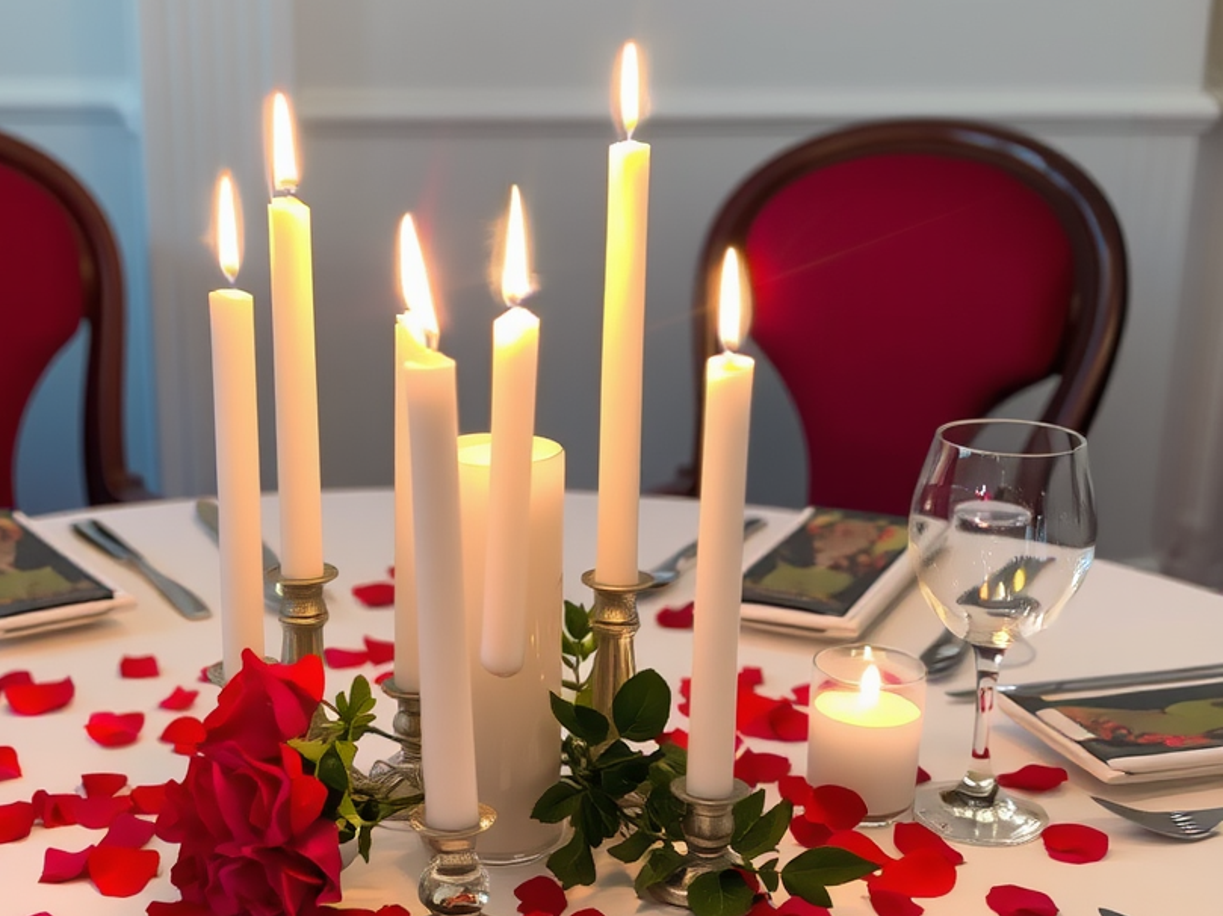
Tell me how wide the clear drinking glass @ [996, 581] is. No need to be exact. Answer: 3 inches
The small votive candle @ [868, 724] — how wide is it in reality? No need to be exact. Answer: 2 inches
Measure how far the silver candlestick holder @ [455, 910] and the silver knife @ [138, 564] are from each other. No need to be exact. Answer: 21 inches
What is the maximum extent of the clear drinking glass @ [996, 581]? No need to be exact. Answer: 8 inches
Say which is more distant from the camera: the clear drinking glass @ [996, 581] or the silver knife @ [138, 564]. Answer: the silver knife
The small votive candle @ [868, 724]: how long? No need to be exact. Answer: 3 inches
